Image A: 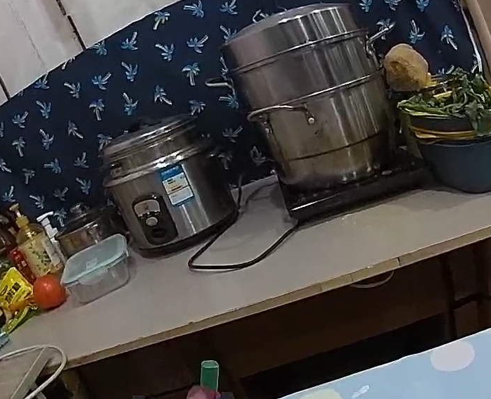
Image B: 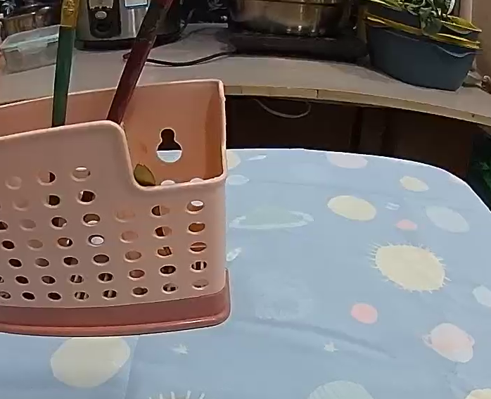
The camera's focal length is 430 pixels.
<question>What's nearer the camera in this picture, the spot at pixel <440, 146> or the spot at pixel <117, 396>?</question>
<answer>spot at pixel <117, 396></answer>
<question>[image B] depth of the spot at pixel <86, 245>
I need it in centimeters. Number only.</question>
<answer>23.5</answer>
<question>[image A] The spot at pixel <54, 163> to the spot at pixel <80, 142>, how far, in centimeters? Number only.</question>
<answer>10.5</answer>
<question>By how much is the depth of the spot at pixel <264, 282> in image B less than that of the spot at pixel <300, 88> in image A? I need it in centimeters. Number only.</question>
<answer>41.9</answer>
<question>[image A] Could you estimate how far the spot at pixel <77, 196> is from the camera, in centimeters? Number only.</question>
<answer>120.7</answer>
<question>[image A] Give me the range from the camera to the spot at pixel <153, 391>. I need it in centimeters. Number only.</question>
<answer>76.9</answer>
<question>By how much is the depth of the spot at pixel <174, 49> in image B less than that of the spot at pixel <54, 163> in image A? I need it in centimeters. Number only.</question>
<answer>28.0</answer>
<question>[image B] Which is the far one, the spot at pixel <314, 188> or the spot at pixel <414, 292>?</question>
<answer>spot at pixel <314, 188></answer>
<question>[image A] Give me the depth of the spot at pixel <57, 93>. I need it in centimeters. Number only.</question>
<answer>109.0</answer>
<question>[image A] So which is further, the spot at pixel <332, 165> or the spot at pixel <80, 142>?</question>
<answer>spot at pixel <80, 142></answer>
